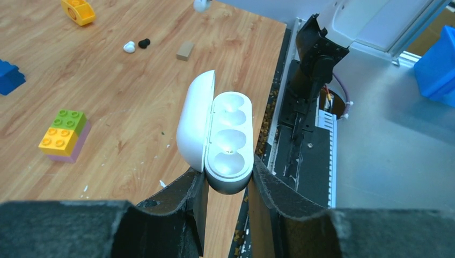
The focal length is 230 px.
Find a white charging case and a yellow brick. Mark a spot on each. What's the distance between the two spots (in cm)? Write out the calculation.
White charging case: pixel (215, 123), depth ≈ 12.7 cm
Yellow brick: pixel (57, 143), depth ≈ 29.8 cm
Difference across the image ≈ 21.8 cm
Depth difference = 29.8 − 12.7 = 17.1 cm
Distance = √(difference across the image² + depth difference²) = √(21.8² + 17.1²) = 27.7 cm
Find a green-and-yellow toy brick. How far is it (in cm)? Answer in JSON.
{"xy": [70, 120], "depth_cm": 31.8}
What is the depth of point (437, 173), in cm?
44.3
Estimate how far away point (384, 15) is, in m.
0.602
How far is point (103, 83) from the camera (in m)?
0.416
